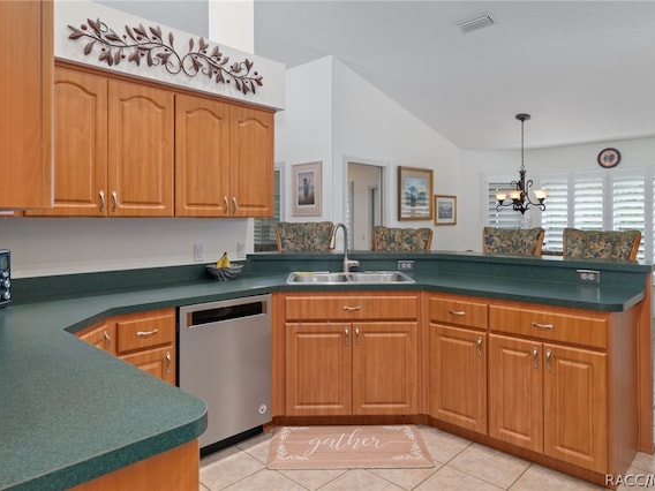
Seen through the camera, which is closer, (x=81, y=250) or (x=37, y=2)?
(x=37, y=2)

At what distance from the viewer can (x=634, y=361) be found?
2465mm

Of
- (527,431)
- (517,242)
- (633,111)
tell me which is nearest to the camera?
(527,431)

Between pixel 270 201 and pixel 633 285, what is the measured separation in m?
2.22

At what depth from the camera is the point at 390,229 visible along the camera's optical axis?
4.48m

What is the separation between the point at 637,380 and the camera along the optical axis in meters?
2.49

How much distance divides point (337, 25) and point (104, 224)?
311 centimetres

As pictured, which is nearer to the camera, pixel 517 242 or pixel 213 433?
pixel 213 433

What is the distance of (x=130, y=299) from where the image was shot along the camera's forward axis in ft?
7.81

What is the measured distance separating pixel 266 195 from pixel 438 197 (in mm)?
4572

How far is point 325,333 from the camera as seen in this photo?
2.84 meters

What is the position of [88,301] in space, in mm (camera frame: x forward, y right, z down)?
(2310, -1176, 275)

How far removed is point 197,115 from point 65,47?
756 mm

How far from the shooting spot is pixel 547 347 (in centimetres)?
232

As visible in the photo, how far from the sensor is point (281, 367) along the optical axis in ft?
9.36

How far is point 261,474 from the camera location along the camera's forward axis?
2.37m

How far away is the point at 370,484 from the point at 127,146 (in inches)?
83.9

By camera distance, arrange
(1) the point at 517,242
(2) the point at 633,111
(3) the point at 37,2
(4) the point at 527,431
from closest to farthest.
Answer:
(3) the point at 37,2, (4) the point at 527,431, (1) the point at 517,242, (2) the point at 633,111

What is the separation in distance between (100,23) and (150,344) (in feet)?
5.35

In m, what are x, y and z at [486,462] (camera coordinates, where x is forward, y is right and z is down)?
(2.47, 0.83, 1.14)

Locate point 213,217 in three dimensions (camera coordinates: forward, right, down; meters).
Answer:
(2.94, -0.71, -0.18)

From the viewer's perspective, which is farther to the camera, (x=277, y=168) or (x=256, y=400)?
(x=277, y=168)

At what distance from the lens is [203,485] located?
2.26 meters
